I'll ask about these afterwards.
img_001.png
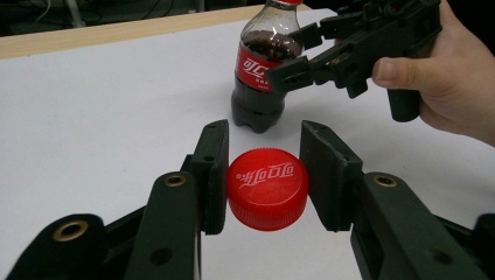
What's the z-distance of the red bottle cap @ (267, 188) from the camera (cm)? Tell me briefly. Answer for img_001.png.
It's 8.4 cm away.
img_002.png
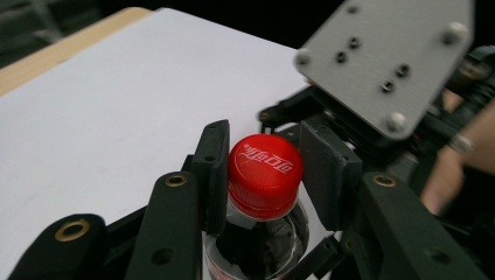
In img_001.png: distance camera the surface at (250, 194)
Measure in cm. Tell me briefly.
It's 8.3 cm away.
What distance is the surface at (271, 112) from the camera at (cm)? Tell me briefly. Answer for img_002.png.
It's about 18.2 cm away.
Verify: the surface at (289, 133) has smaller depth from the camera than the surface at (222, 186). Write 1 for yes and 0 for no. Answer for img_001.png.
0
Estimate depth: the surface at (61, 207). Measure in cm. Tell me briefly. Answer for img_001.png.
20.8 cm, roughly.
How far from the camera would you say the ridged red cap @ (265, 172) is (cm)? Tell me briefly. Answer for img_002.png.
Roughly 10.9 cm from the viewpoint.
